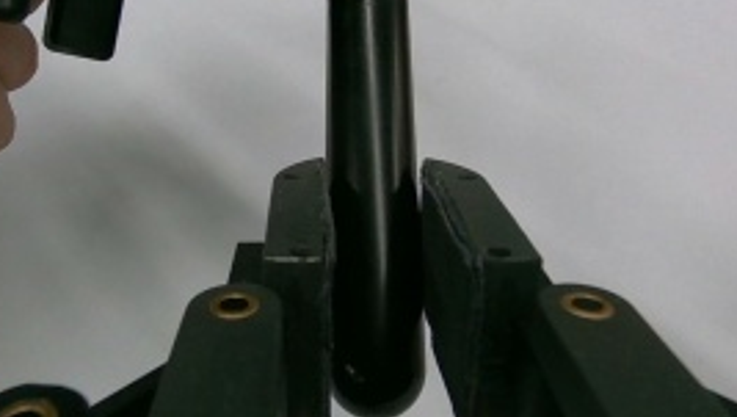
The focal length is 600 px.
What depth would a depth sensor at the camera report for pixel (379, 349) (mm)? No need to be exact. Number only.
85

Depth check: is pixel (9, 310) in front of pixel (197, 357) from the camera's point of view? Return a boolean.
False

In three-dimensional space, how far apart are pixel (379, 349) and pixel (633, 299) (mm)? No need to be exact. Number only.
138

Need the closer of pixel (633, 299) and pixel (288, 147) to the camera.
pixel (633, 299)

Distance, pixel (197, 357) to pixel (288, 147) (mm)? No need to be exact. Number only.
180

